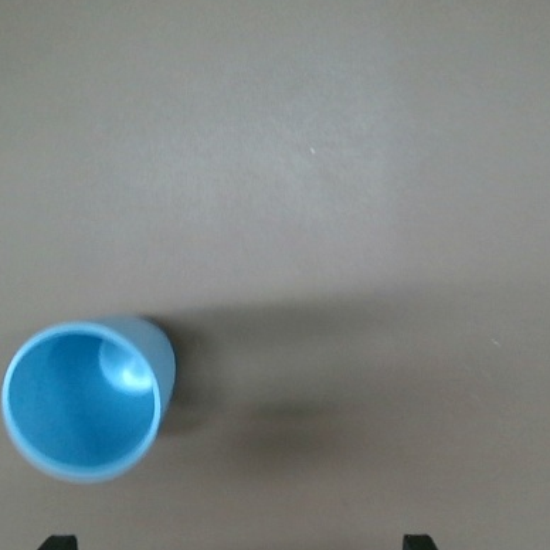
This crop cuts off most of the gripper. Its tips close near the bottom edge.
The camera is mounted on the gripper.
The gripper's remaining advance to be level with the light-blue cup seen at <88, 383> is 197mm.
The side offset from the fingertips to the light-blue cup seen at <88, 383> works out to 113mm left.
